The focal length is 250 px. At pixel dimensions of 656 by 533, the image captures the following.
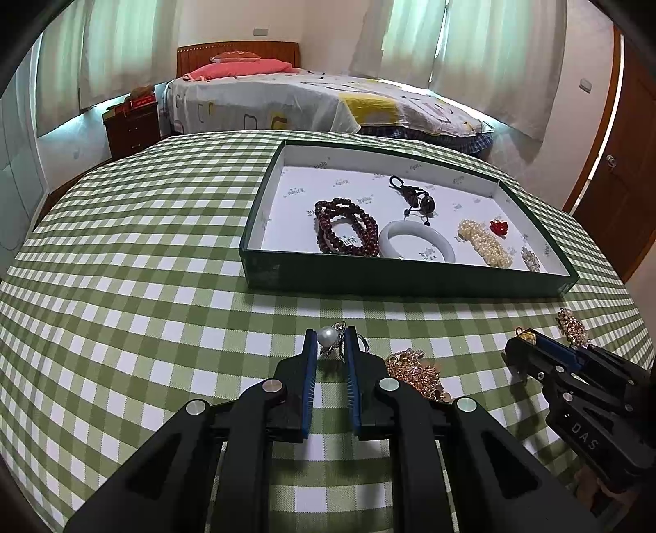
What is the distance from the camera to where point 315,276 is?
0.509 feet

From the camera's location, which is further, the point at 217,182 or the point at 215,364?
the point at 217,182

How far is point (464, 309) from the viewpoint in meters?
0.174

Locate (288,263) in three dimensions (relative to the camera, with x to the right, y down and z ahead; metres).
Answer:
(-0.025, -0.007, 0.145)

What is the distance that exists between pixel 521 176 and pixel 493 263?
1.715m

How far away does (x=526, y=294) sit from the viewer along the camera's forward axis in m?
0.186

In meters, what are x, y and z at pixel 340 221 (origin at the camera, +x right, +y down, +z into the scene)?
(0.008, -0.048, 0.224)

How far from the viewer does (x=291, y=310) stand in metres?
0.157

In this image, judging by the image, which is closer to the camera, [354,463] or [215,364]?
[354,463]

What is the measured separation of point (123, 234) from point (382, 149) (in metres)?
0.318

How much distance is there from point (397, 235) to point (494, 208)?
21.4cm

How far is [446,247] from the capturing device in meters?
0.209

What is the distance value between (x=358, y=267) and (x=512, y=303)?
156mm

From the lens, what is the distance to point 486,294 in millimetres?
180

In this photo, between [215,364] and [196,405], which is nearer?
[196,405]

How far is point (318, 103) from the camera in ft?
1.724

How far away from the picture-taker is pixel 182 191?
243 mm

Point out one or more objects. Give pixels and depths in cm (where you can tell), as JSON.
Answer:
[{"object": "pearl-and-silver ring", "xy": [329, 336]}, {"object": "checked tablecloth", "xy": [164, 287], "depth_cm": 15.4}, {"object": "green shallow box", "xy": [410, 277], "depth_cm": 15.8}]
